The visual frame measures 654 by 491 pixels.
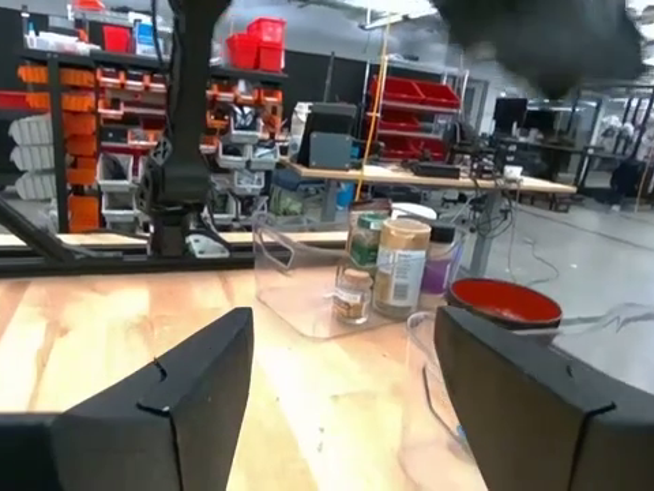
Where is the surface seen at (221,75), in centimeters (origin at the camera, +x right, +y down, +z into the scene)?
(-50.7, -81.0, 207.3)

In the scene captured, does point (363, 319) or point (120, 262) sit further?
point (120, 262)

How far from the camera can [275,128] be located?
227.4 centimetres

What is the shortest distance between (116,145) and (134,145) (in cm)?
10.4

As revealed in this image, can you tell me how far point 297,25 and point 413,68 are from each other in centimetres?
134.6

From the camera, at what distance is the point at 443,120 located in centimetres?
433.9

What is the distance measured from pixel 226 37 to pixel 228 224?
0.92m

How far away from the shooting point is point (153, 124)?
2.18 meters

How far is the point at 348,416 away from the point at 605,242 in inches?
202.13

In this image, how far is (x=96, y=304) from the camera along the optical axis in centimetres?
49.3

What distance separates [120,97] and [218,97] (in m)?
0.47

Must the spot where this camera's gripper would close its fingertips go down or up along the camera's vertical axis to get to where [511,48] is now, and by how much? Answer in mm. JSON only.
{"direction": "up", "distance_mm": 105}

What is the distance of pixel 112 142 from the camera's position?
7.277ft

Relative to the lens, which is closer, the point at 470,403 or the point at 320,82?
the point at 470,403

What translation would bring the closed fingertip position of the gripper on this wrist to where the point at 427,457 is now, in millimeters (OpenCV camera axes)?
(70, 139, 222)

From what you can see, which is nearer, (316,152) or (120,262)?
(120,262)

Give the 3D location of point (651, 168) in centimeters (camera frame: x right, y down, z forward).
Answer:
(354.2, -84.2, 499.5)

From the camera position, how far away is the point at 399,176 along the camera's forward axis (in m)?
2.45

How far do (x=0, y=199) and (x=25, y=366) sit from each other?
0.814ft

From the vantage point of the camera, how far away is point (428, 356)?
0.908 feet

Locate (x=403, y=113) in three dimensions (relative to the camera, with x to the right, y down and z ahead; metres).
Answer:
(0.741, -1.282, 4.346)

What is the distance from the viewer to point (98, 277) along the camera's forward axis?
22.14 inches

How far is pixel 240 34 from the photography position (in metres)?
2.10

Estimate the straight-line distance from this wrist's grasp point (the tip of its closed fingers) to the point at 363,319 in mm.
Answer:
420

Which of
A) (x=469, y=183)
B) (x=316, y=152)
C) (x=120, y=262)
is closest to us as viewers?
(x=120, y=262)

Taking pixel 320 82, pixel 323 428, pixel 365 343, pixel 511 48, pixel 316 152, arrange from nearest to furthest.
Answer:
1. pixel 511 48
2. pixel 323 428
3. pixel 365 343
4. pixel 316 152
5. pixel 320 82

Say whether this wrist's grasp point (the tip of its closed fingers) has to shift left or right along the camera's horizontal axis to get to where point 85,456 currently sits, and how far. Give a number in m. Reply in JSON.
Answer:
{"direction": "left", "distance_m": 0.025}
